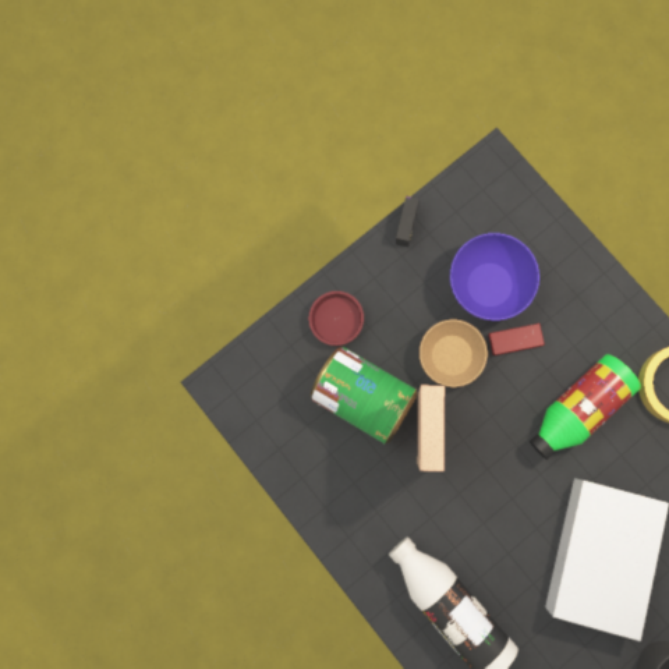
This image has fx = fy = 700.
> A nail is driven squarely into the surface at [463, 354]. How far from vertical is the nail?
1 degree
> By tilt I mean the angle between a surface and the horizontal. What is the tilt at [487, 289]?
0 degrees
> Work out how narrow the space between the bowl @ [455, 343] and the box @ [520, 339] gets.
0.019 m
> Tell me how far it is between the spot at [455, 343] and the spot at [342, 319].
0.145 m
